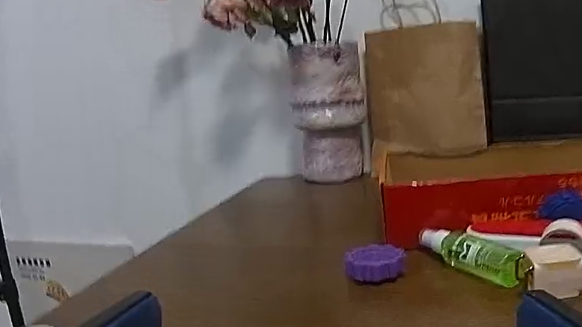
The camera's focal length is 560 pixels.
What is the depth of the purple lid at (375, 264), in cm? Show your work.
Real span ≈ 5.2 cm
Opposite edges: (344, 264), (404, 264)
Span in the image = 404 - 344 = 60 px
Depth = focal length × real span / span in the image = 560 × 5.2 / 60 = 48.5 cm
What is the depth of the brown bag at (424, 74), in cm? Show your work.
Real span ≈ 20.8 cm
Opposite edges: (366, 79), (481, 71)
Span in the image = √((481 - 366)² + (79 - 71)²) = 115 px
Depth = focal length × real span / span in the image = 560 × 20.8 / 115 = 101.3 cm
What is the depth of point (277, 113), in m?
1.09
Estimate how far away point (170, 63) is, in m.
1.12
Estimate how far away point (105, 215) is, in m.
1.22
